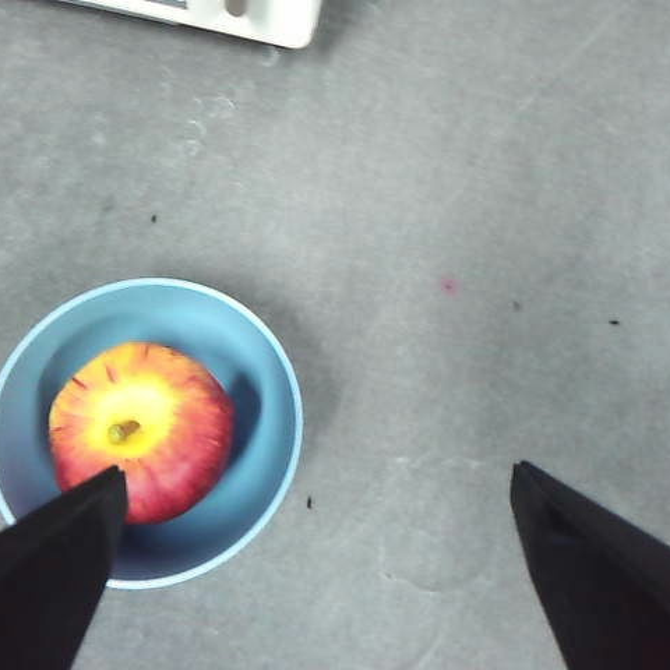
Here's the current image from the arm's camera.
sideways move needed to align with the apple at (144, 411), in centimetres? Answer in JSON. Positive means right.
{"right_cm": -6.7}

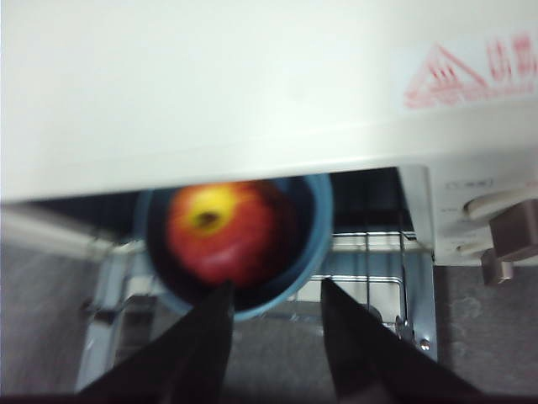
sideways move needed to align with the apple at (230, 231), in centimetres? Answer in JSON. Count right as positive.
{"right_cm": -2.5}

